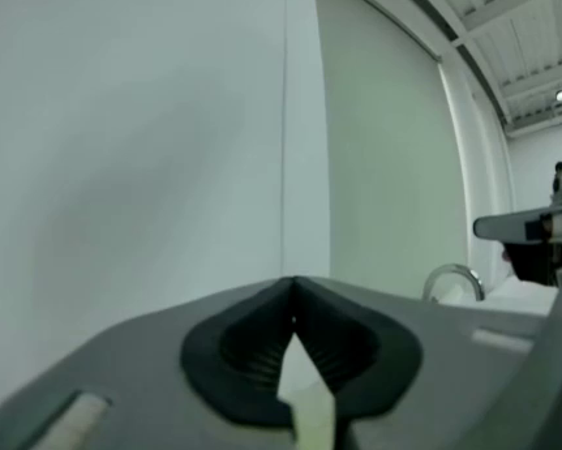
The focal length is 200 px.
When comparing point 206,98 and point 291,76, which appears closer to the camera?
point 206,98

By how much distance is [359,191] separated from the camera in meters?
0.609

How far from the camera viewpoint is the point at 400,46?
0.828 meters

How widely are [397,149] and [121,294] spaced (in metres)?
0.965

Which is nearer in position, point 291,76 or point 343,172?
point 291,76

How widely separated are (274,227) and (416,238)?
2.515 ft

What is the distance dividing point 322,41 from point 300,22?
0.303 m

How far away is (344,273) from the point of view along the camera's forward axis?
58.5 centimetres

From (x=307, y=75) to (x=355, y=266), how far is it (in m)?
0.556

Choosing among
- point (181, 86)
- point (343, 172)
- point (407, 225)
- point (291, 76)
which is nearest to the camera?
point (181, 86)

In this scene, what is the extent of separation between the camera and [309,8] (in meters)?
0.343

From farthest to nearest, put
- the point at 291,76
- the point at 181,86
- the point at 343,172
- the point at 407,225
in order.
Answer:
the point at 407,225, the point at 343,172, the point at 291,76, the point at 181,86

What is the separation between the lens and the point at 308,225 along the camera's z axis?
1.217ft

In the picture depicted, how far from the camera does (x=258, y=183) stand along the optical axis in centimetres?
32.2

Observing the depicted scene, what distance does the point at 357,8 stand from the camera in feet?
2.151

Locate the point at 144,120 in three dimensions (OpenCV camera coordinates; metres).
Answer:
(-0.209, -0.148, 0.232)

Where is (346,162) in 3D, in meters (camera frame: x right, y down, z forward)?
(0.208, -0.193, 0.580)

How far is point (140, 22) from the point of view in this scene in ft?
0.628

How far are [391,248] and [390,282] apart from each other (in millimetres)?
128

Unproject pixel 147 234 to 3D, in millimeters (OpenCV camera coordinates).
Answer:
(-188, 20, 253)

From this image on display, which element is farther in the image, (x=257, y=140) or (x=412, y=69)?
(x=412, y=69)

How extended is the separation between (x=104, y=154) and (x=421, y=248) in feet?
3.649

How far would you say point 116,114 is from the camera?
212 mm
